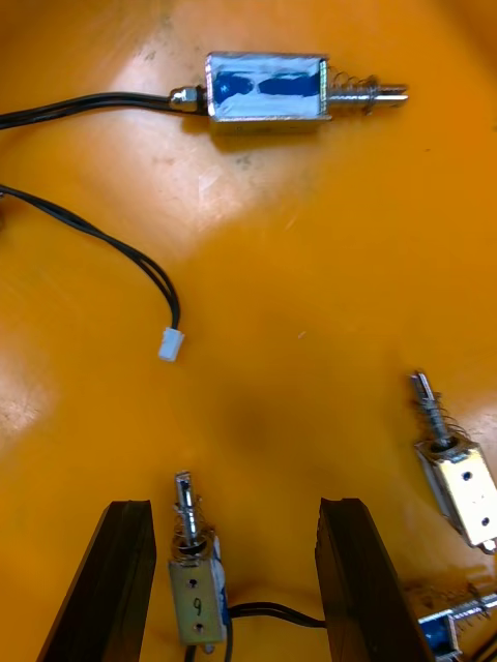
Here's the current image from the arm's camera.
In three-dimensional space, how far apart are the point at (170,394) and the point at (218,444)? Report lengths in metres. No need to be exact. My estimate is 0.02 m.
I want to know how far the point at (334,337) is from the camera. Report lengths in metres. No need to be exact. 0.12 m from the camera.
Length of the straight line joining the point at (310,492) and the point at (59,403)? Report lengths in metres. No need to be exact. Close to 0.08 m.
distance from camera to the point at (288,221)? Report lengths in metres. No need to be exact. The point at (288,221) sits about 0.12 m away.
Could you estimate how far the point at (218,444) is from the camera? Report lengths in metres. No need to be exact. Looks like 0.13 m.
